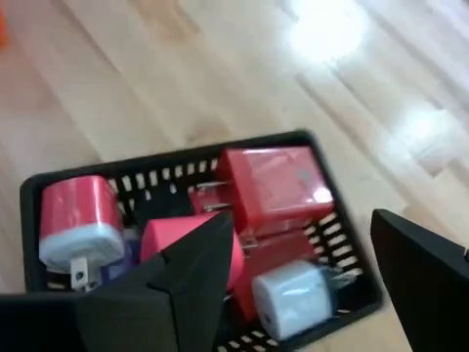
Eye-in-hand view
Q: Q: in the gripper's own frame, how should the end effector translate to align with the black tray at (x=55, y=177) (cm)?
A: Needs 11.6 cm to the left and 0.3 cm up to point at the black tray at (x=55, y=177).
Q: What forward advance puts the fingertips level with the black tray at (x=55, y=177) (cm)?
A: Around 4.1 cm to go.
